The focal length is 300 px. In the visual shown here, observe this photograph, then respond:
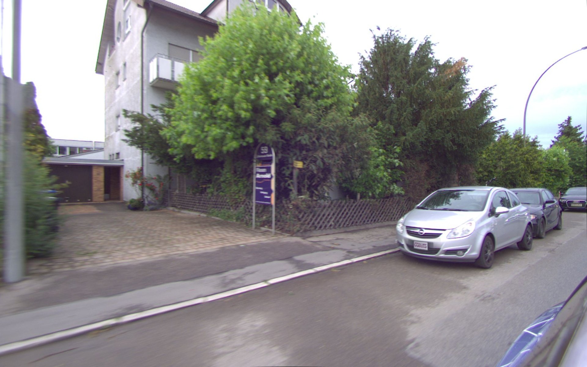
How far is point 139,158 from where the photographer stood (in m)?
15.9

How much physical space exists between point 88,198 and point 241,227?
1362cm

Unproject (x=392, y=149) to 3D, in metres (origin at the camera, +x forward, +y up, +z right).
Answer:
(10.84, 1.05, 3.67)

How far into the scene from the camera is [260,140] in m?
7.97

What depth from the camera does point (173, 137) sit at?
1016 cm

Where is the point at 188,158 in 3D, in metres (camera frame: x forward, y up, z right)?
(11.37, 0.76, -3.77)

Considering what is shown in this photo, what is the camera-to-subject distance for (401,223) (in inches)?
253

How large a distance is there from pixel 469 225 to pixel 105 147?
82.4 ft

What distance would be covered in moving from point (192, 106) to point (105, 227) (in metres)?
4.31

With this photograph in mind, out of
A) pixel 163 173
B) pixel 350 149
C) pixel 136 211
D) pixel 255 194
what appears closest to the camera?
pixel 255 194

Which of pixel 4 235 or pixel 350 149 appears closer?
pixel 4 235

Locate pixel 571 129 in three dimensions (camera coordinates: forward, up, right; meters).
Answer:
(47.80, 7.68, 44.42)

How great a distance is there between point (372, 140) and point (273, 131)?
4662mm

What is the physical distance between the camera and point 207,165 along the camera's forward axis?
1191cm

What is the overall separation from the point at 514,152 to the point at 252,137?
20.0 metres

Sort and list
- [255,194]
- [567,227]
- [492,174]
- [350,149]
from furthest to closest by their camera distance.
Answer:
[492,174] > [567,227] > [350,149] > [255,194]

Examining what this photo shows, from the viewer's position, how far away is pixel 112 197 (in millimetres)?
20379

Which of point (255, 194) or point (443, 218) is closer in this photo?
point (443, 218)

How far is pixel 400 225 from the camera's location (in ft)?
20.6

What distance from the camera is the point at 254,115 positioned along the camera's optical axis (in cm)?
783

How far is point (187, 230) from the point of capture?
8.26m

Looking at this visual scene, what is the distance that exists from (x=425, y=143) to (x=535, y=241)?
4646 millimetres
